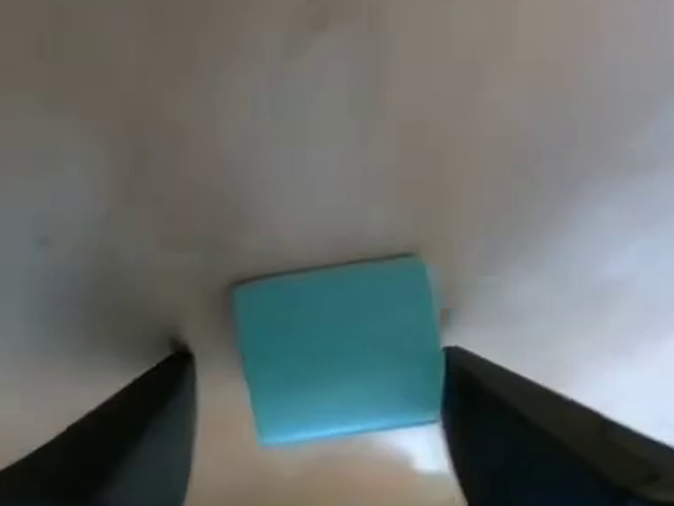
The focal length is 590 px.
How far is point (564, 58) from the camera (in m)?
0.07
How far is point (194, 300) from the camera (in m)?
0.09
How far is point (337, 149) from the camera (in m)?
0.07
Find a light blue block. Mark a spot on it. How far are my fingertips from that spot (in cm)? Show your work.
Where the fingertips would meet: at (310, 376), depth ≈ 10.9 cm
Light blue block: at (334, 349), depth ≈ 9.0 cm
Ahead = object depth − fingertip depth = 9.0 − 10.9 = -1.9 cm
Right of the fingertips ≈ 0.2 cm
Down from the fingertips ≈ -0.7 cm
Distance = √(ahead² + right² + down²) = √((-1.9)² + 0.2² + (-0.7)²) = 2.0 cm
